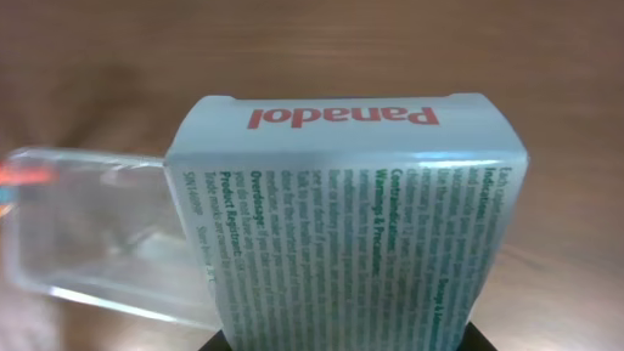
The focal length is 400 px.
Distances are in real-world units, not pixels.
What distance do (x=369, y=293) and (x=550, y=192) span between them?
1.050 ft

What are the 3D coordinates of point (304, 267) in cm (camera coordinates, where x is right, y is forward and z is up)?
(-0.1, 6.5, -1.5)

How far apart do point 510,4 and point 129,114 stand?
0.399 meters

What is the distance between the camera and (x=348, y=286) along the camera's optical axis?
67mm

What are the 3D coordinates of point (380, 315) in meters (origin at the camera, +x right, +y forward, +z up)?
(0.012, 0.070, -0.025)

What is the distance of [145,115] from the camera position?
0.446 m

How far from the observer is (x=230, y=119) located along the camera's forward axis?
0.065 metres

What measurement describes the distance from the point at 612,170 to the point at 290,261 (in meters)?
0.349

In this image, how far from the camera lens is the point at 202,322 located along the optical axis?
43.5 cm

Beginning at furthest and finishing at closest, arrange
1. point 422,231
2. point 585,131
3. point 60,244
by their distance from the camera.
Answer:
1. point 60,244
2. point 585,131
3. point 422,231

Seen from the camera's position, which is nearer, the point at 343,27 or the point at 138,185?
the point at 343,27

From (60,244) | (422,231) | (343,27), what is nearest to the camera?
(422,231)

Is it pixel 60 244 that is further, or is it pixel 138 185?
pixel 60 244

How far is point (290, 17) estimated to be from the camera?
15.29 inches

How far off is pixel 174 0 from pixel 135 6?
50 millimetres

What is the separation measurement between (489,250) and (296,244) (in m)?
0.031

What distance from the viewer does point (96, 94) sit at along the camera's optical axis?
465mm

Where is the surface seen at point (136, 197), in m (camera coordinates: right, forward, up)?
(-0.198, 0.454, -0.025)

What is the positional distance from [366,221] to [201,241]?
27mm

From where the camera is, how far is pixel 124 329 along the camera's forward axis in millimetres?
469

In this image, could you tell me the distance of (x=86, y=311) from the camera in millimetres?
486

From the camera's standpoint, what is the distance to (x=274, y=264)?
65 mm

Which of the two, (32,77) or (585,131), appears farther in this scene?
(32,77)
